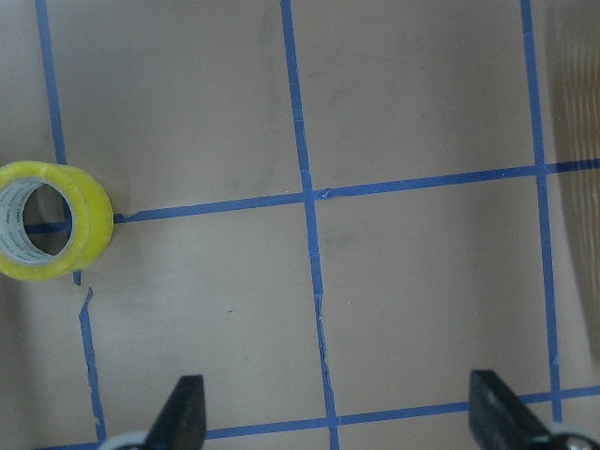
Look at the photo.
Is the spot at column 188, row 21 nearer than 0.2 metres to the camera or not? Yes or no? no
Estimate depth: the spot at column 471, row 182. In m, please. 0.443
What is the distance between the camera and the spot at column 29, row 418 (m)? 0.457
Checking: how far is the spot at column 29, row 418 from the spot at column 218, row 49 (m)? 0.435
